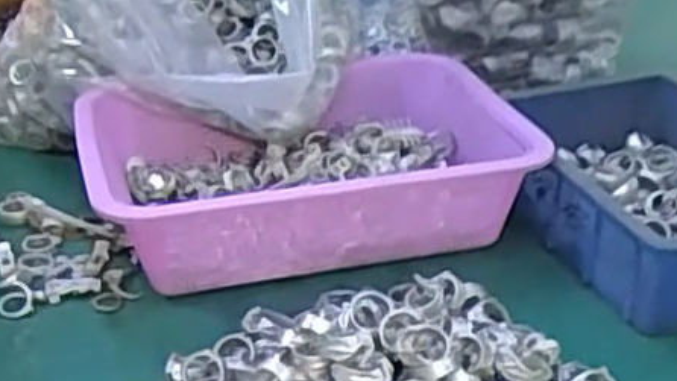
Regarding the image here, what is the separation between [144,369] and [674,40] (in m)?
0.87

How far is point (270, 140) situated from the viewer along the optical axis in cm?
72.3

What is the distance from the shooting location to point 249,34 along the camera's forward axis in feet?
2.47

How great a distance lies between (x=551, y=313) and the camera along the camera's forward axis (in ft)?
1.99

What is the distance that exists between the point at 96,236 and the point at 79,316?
0.286 feet

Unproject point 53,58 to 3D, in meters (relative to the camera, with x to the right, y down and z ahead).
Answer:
(-0.215, -0.098, 0.738)

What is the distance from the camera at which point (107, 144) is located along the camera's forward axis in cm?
72.6

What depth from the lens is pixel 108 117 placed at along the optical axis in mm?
714

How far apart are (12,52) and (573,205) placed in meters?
0.47

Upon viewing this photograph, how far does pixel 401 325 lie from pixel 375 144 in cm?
23.3

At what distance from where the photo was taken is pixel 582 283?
0.62 meters

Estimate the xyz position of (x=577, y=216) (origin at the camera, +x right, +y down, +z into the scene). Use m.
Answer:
(0.158, 0.018, 0.627)

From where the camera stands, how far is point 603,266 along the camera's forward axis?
2.015ft

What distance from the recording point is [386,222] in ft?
2.07

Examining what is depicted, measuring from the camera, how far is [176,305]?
1.998 feet

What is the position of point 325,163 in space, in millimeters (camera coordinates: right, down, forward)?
(-9, -19, 693)

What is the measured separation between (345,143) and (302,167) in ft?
0.14
